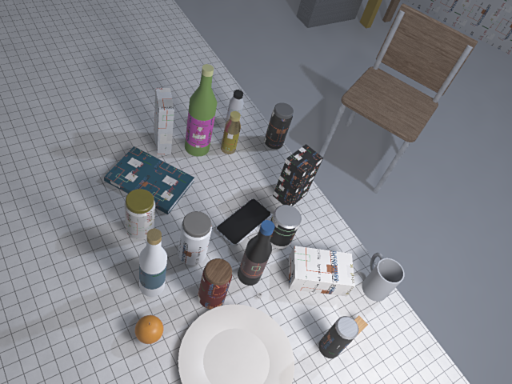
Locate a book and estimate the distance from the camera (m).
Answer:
[150,178], 1.309 m

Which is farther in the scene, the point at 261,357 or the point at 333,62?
the point at 333,62

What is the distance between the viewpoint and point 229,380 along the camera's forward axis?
1.035m

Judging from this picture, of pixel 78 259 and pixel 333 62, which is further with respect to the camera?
pixel 333 62

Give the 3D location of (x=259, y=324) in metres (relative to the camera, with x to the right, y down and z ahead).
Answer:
(0.009, 0.315, 1.120)

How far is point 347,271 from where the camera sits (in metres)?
1.197

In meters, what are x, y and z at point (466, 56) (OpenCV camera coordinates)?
(1.056, -0.679, 2.354)

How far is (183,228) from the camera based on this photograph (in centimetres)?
109.2

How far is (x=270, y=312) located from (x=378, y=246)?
1.470 meters

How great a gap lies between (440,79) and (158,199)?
1.864 meters

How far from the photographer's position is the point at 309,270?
3.865 ft

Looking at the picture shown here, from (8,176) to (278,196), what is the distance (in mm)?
734

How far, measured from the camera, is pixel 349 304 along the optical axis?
3.972 feet

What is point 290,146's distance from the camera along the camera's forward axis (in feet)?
9.264

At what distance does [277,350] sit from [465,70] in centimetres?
335.3

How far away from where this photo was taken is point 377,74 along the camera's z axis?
2650 millimetres

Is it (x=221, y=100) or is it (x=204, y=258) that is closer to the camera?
(x=204, y=258)

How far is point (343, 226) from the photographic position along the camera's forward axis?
136.1 cm
